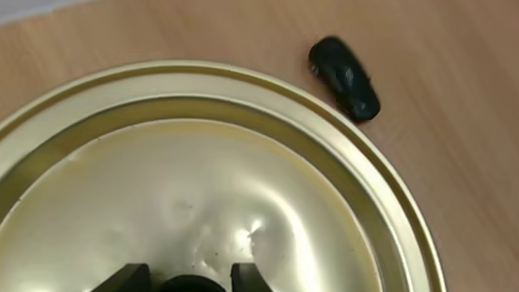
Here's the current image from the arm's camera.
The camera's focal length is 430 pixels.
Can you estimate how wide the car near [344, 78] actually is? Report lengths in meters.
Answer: I'd estimate 0.028 m.
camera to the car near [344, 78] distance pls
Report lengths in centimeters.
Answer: 30.5 cm.
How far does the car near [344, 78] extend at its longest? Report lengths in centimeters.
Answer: It's about 6.7 cm long.
